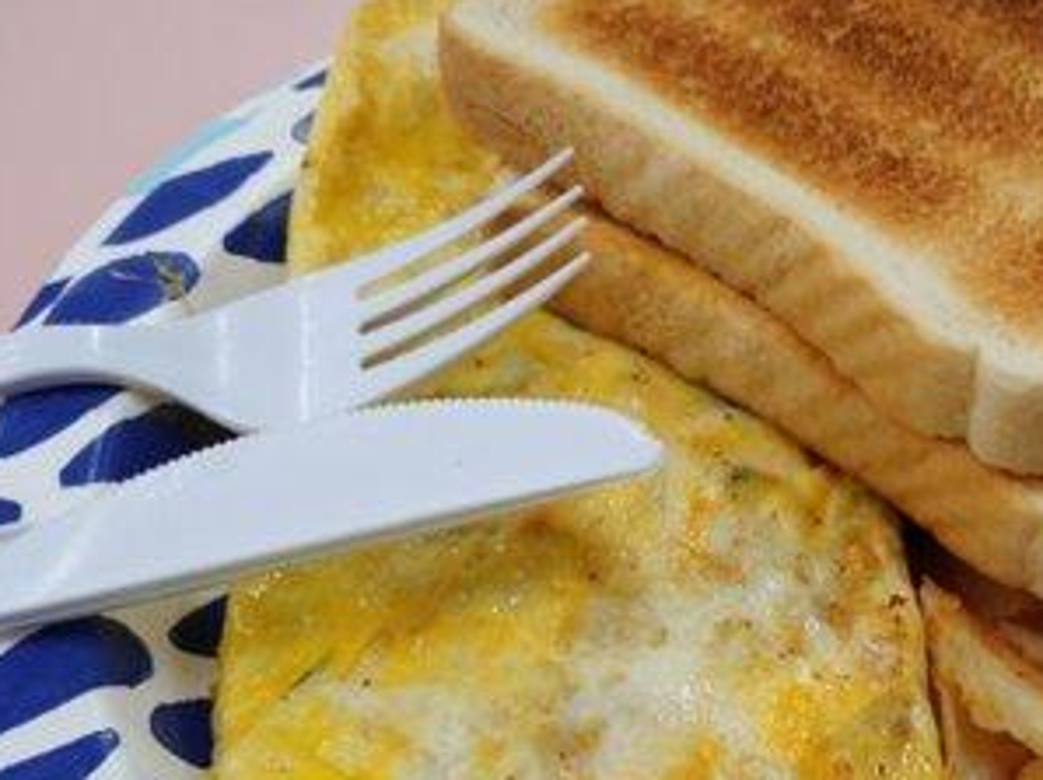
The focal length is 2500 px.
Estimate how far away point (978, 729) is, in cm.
33.7
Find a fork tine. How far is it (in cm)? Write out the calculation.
Pixel: (463, 260)
Edge pixels: (362, 316), (582, 194)
Span in pixels = √((582 − 362)² + (316 − 194)²) = 252 px
Real span ≈ 3.4 cm
Depth = focal length × real span ÷ span in pixels = 2500 × 3.4 ÷ 252 = 33.7 cm
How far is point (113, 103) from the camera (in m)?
0.428
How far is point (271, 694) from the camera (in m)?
0.318
